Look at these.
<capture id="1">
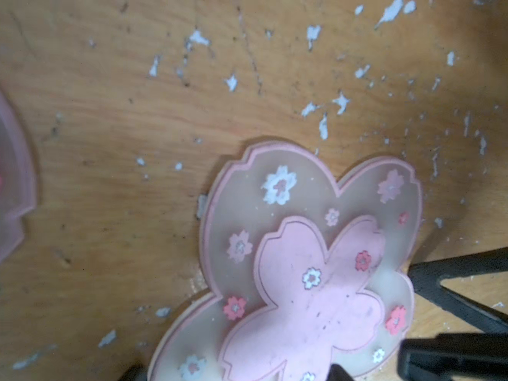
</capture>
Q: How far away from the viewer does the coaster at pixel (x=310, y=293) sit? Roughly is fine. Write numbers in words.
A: One hundred twenty-two millimetres.
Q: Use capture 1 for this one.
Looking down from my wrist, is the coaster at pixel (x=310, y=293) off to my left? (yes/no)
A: No.
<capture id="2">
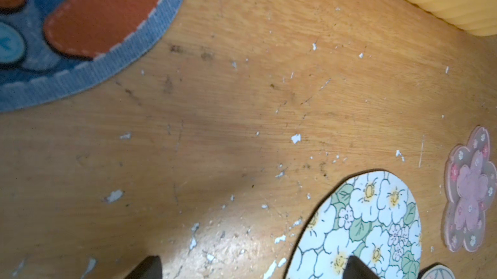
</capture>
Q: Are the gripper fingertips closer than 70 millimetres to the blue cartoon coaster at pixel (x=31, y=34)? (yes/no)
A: No.
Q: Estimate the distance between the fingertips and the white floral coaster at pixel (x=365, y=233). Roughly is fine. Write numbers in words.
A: One hundred thirty-seven millimetres.
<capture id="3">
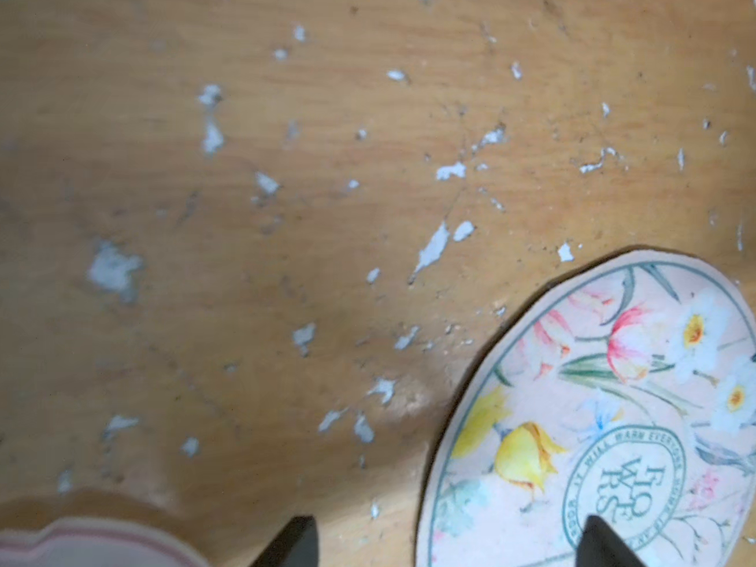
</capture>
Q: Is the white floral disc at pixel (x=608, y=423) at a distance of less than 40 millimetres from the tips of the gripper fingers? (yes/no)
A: No.
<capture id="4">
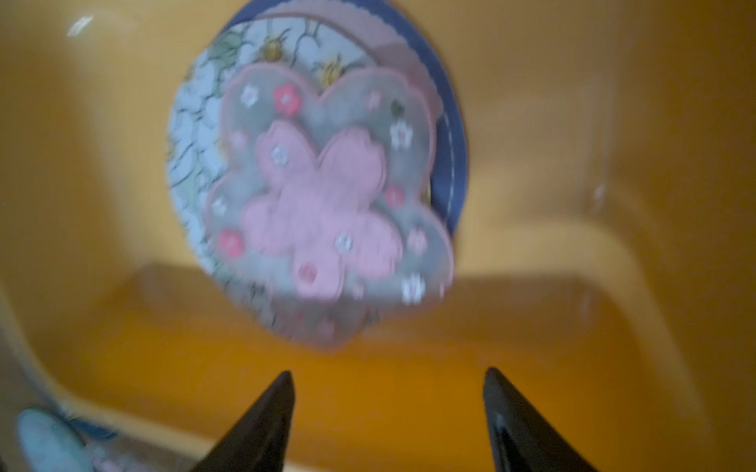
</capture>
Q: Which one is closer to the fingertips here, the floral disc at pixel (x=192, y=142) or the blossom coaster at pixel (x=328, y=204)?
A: The blossom coaster.
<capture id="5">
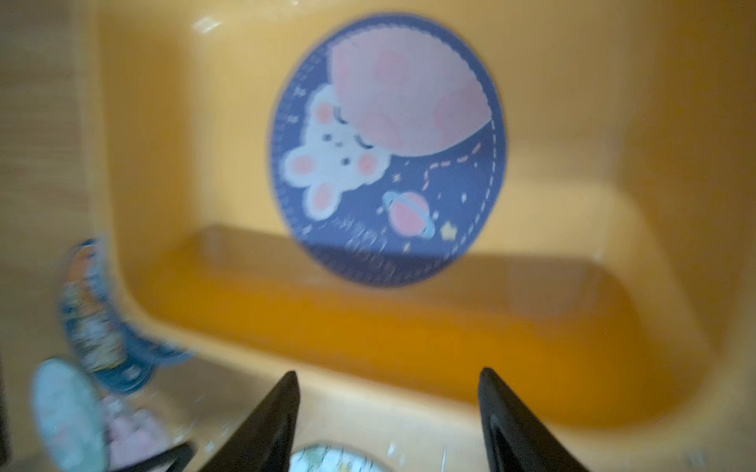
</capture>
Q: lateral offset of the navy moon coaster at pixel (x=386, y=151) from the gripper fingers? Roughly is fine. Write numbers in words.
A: Right by three millimetres.
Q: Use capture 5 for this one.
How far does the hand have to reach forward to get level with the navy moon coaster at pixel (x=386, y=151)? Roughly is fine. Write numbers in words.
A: One hundred thirty-three millimetres.
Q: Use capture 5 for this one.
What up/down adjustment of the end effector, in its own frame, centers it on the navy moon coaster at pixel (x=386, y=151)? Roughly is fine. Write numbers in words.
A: Up by fifty-three millimetres.
